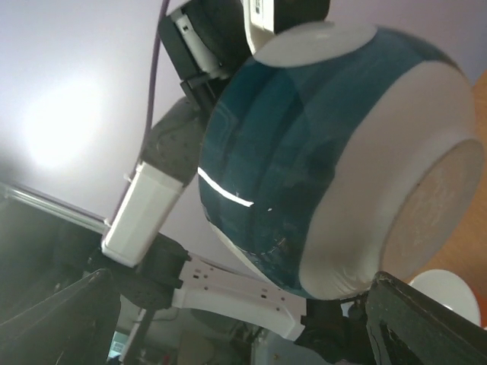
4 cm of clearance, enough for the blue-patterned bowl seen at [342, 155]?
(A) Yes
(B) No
(B)
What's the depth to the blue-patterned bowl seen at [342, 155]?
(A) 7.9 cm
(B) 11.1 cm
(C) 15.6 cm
(A)
